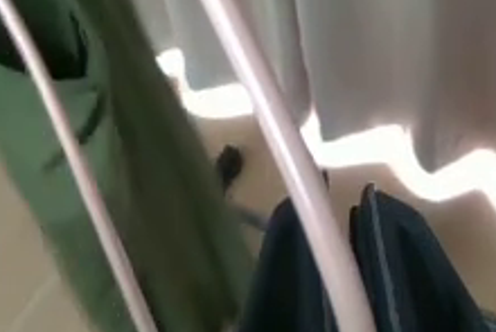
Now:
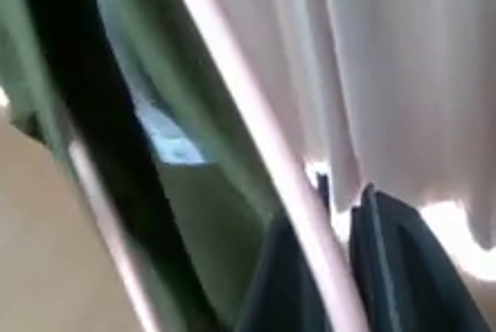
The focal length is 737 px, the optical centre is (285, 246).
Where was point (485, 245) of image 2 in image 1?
[430, 167]
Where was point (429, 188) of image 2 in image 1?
[377, 110]
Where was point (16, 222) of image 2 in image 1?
out of view
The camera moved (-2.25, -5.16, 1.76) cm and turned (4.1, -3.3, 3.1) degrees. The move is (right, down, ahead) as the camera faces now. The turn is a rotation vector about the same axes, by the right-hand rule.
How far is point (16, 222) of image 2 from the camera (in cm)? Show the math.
Same point in image 1: out of view, so can't triangulate
Depth by eye ≈ 142.0 cm
